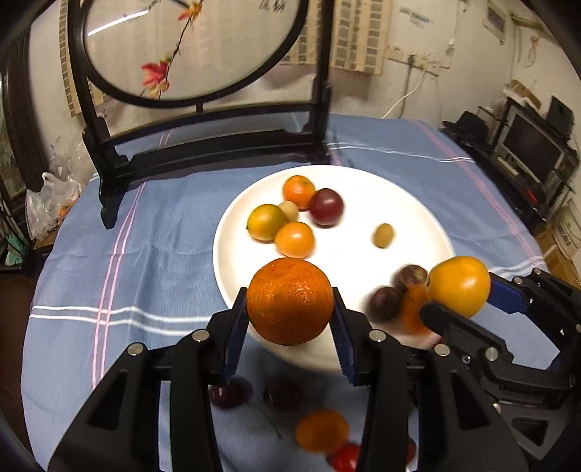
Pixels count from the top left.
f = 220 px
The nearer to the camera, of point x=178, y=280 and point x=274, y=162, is point x=178, y=280.
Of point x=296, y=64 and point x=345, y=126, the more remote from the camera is point x=296, y=64.
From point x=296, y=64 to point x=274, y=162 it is 66 cm.
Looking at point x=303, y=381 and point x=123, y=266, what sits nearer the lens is point x=303, y=381.
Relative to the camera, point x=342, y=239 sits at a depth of 25 cm.
